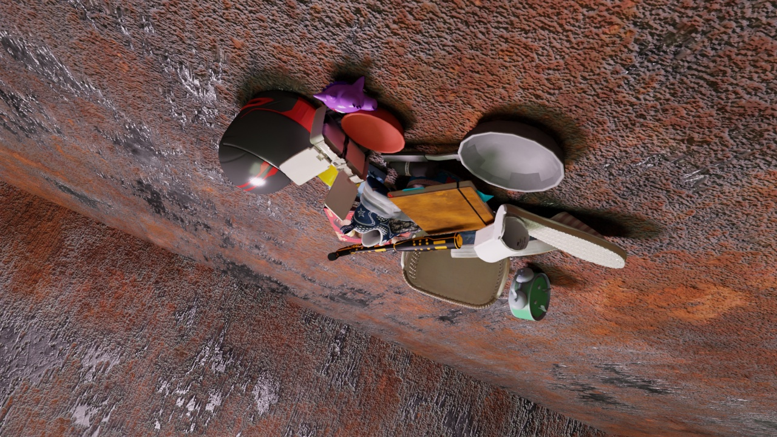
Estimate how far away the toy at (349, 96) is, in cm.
93.4
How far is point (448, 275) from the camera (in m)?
1.268
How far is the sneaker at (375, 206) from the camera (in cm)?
120.5
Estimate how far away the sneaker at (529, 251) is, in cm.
122.3
